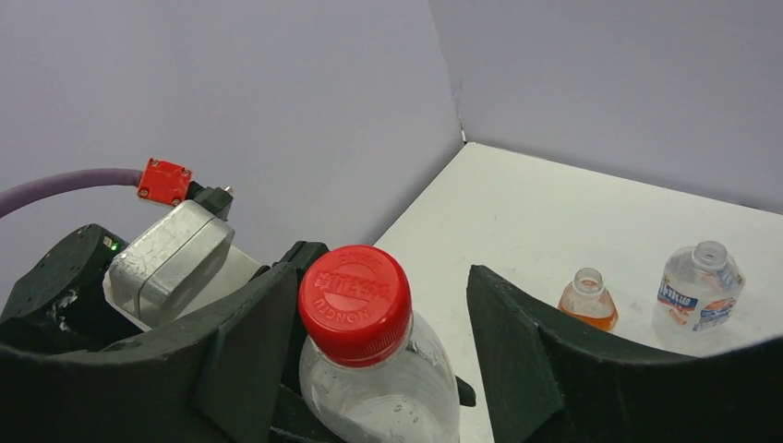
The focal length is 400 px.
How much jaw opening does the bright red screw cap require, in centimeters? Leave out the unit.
3.2

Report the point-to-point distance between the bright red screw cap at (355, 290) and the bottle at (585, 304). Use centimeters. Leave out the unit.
39.1

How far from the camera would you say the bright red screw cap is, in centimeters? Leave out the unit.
11.7

